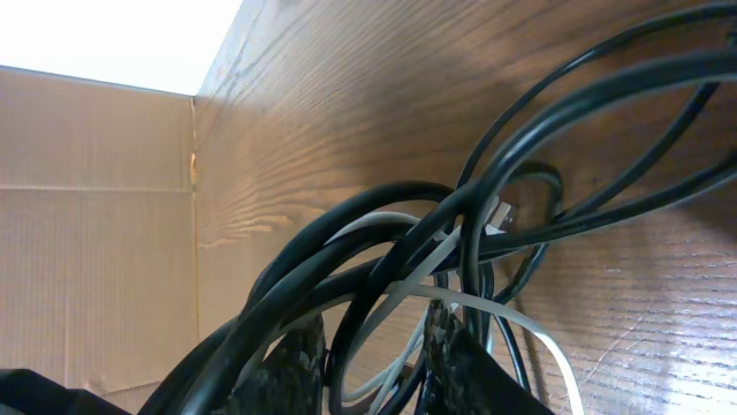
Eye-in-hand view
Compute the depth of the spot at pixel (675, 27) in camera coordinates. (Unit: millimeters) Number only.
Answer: 125
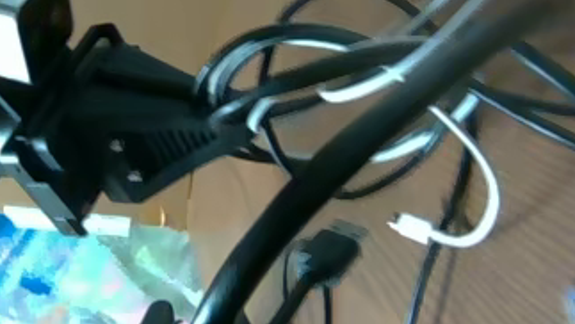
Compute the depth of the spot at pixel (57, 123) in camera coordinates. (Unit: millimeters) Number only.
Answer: 244
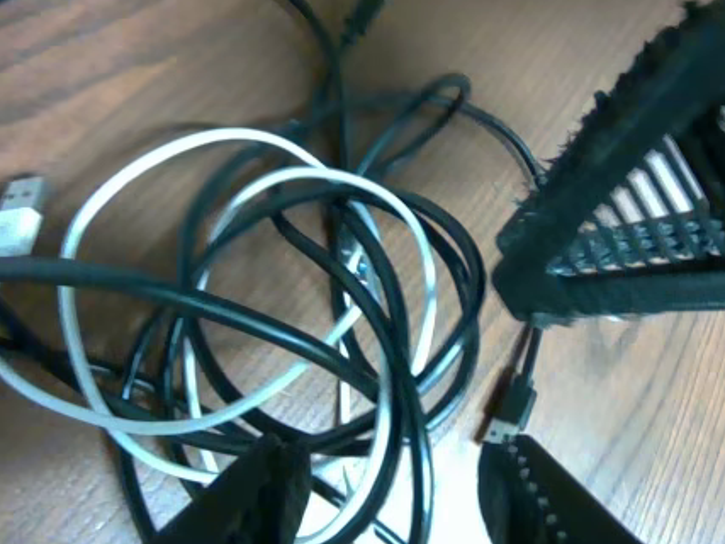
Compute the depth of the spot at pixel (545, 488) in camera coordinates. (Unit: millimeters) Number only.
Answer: 74
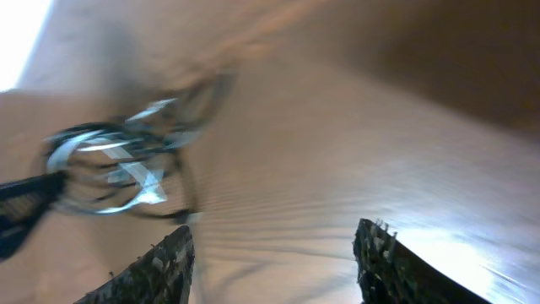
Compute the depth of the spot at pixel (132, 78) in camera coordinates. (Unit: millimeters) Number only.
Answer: 365
